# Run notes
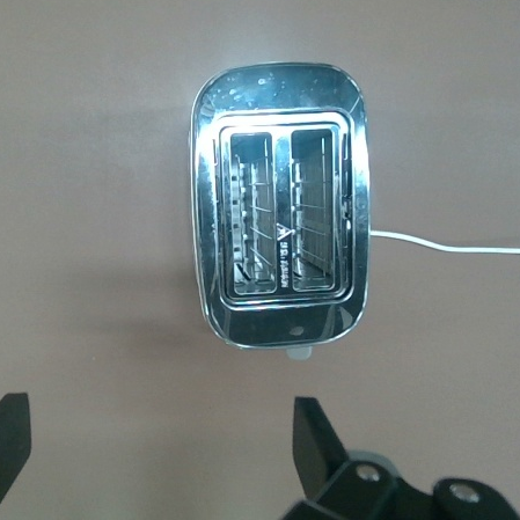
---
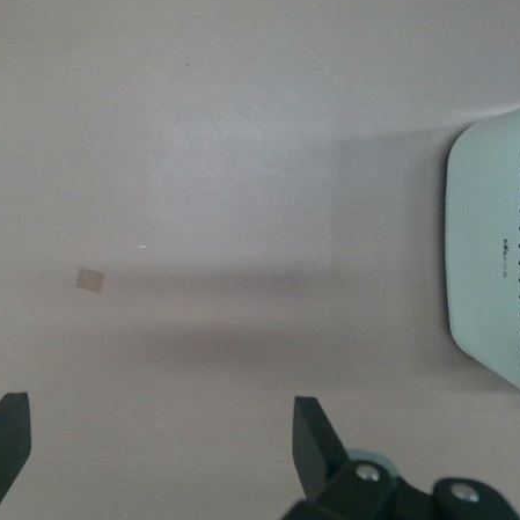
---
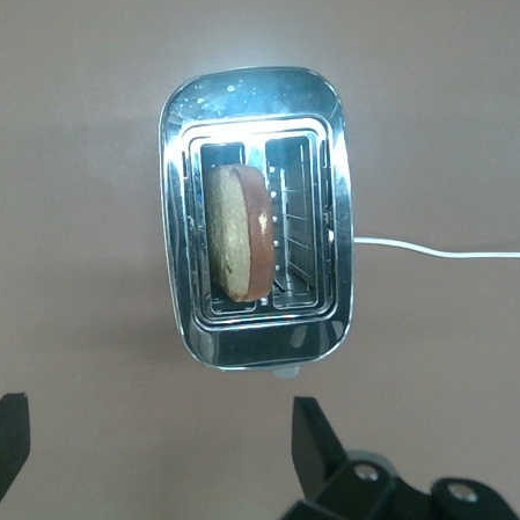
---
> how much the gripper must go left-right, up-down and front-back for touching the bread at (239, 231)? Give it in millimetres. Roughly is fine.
right: 45, up: 49, forward: 175
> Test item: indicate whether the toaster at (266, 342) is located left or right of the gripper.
right
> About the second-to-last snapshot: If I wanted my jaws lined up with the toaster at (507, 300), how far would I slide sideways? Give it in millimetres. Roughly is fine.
right: 266
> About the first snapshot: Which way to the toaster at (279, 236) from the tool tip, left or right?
right
